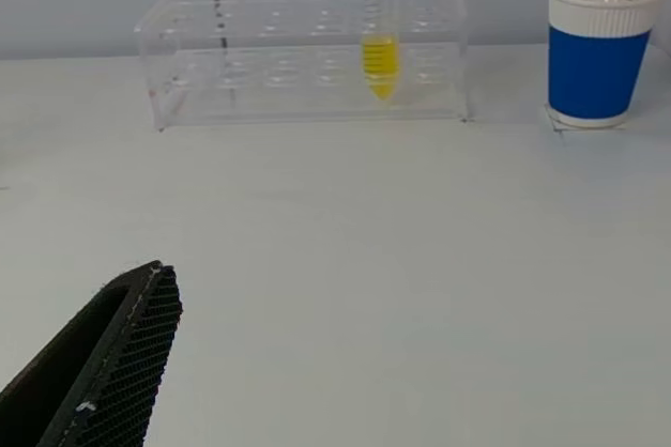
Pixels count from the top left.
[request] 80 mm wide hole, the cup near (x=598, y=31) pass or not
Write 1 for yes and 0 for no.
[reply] 1
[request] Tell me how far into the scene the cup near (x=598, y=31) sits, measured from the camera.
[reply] roughly 0.453 m
